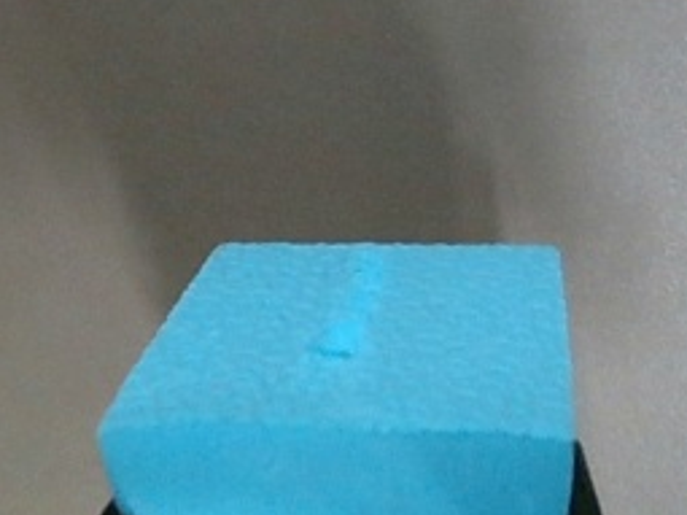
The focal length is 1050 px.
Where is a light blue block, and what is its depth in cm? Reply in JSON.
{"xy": [338, 440], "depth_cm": 12.3}
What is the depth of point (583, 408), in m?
0.21
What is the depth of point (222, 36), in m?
0.21
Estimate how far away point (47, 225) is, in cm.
22.3
